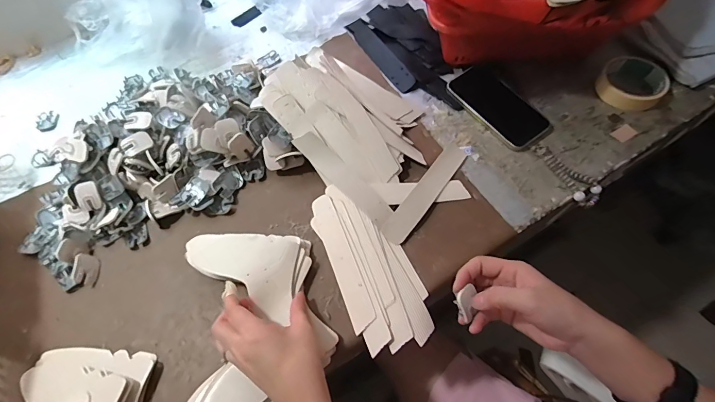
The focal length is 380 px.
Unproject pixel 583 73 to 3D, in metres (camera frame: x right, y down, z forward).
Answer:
(0.353, -0.198, 0.595)

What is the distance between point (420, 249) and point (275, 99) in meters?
0.29

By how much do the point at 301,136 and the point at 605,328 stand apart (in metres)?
0.42

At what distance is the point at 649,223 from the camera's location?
3.847ft

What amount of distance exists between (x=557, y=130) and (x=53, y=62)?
35.67 inches

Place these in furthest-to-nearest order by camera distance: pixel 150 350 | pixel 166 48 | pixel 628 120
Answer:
pixel 166 48, pixel 628 120, pixel 150 350

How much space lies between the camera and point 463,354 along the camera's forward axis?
60.6cm

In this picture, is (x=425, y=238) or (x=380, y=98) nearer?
(x=425, y=238)

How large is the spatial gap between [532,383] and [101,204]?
750mm

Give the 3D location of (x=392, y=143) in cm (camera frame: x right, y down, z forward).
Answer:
(5.0, -8.3, 54.4)

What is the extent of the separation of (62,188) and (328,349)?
1.457ft

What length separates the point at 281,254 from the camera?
477 millimetres

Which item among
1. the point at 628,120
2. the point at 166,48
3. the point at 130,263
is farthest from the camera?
the point at 166,48

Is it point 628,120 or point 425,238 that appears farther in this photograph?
point 628,120

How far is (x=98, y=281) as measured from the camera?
1.657ft

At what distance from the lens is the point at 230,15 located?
760mm

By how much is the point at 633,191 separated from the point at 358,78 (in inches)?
40.81

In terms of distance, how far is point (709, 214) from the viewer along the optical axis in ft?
3.78

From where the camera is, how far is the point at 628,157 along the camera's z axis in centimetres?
54.4

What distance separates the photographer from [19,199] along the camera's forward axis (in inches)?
23.17

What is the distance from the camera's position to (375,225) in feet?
1.65

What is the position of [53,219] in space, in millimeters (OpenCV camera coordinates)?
(-431, 27, 541)
